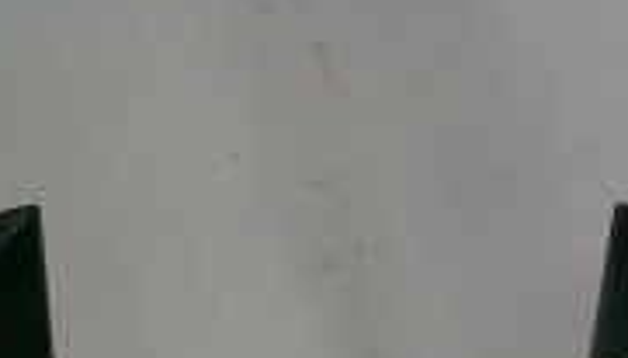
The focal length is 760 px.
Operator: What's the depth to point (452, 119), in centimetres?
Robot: Point (452, 119) sits about 25.8 cm away.
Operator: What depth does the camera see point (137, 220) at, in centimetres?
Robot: Maybe 24.9 cm.
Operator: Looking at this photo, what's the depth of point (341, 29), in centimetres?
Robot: Roughly 25.6 cm.
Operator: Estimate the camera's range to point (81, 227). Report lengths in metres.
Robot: 0.248 m.
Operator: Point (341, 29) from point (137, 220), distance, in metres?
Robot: Around 0.094 m.
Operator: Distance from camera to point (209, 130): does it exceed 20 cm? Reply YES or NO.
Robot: YES
